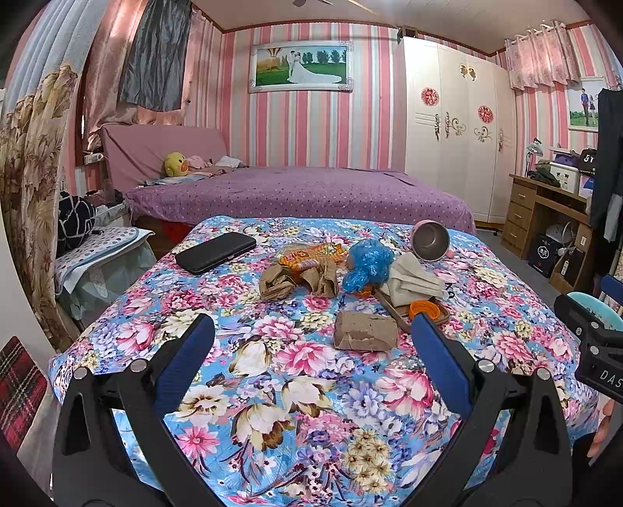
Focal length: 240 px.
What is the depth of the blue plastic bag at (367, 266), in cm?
31.6
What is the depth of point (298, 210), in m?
1.136
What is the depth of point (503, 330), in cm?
23.2
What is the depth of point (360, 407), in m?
0.171
